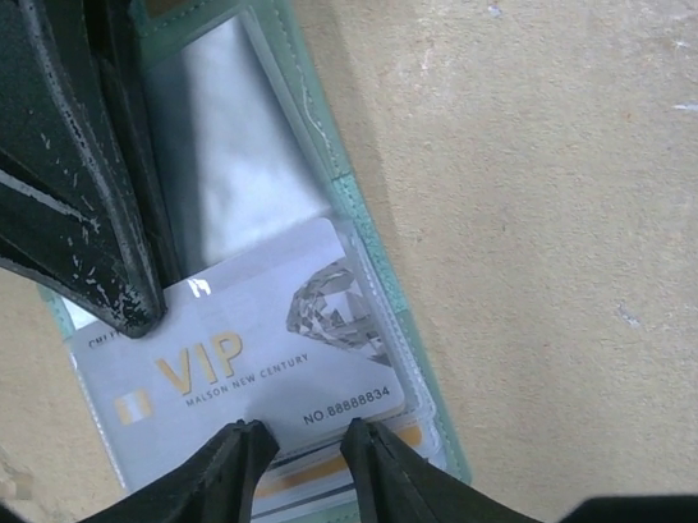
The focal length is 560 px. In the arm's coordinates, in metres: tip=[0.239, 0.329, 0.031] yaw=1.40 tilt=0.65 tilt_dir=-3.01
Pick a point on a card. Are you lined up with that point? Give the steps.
Card: pixel (265, 349)
Spot straight below the gripper: (314, 431)
Offset right in the image: about -0.014 m
Offset up in the image: about 0.023 m
Image right, in the arm's axes = (cos(yaw), sin(yaw)) = (cos(1.40), sin(1.40)) = (0.170, 0.985)
Image up, in the arm's axes = (-sin(yaw), cos(yaw)) = (-0.985, 0.170)
Move = offset right * image right + offset up * image up = -0.014 * (0.170, 0.985) + 0.023 * (-0.985, 0.170) = (-0.025, -0.010) m
Goal = tip + move = (0.239, 0.329) + (-0.025, -0.010) = (0.214, 0.319) m
Length of the move = sqrt((-0.025)^2 + (-0.010)^2) = 0.027 m
Lined up (within 0.02 m)? 0.027 >= 0.02, so no
